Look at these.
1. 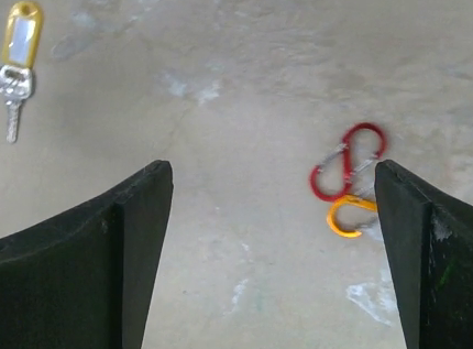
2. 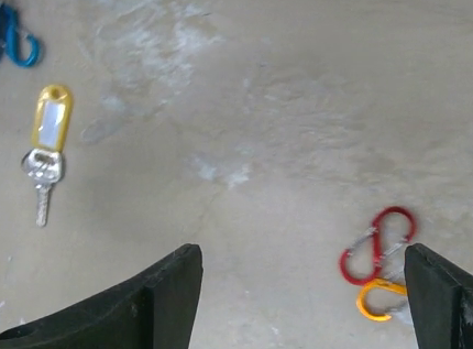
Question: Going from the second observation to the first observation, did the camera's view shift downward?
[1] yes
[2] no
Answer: 1

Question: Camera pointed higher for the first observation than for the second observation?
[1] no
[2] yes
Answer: 1

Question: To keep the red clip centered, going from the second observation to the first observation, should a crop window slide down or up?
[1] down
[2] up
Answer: 2

